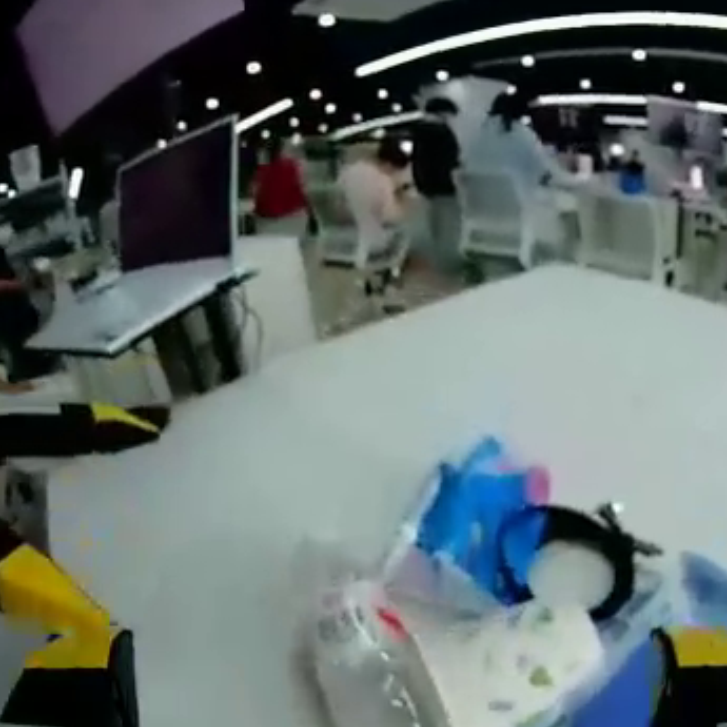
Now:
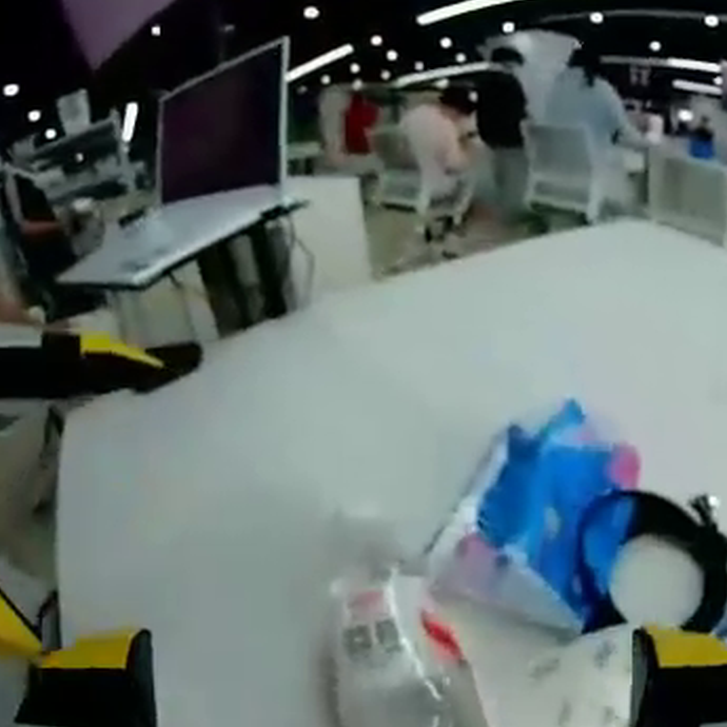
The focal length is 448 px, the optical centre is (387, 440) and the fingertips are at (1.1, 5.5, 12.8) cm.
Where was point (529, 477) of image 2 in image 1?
[455, 501]
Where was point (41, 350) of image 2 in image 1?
[60, 417]
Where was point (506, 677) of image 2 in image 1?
[440, 642]
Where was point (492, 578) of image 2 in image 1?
[434, 581]
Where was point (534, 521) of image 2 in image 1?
[460, 533]
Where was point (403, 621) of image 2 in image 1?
[361, 611]
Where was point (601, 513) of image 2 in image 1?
[517, 524]
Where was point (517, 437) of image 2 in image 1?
[447, 472]
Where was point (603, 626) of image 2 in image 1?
[518, 603]
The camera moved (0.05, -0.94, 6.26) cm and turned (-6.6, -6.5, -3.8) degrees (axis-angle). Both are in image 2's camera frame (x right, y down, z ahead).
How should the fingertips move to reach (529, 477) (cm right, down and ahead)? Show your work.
Same point in image 1: (455, 501)
Lens distortion: too large to triangulate
Depth by eye: about 24.5 cm
Right of the camera: about 8.1 cm
Down from the camera: about 2.1 cm
Offset = (right, down, depth) - fingertips = (8.1, 2.1, 24.5) - (1.1, 5.5, 12.8) = (7.0, -3.4, 11.7) cm
Between the fingers? no
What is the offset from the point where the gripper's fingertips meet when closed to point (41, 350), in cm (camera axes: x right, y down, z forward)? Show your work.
Same point in image 1: (60, 417)
Lens distortion: too large to triangulate
Depth by eye: about 16.0 cm
Right of the camera: about -16.2 cm
Down from the camera: about -4.2 cm
Offset = (right, down, depth) - fingertips = (-16.2, -4.2, 16.0) - (1.1, 5.5, 12.8) = (-17.3, -9.7, 3.2) cm
Between the fingers? no
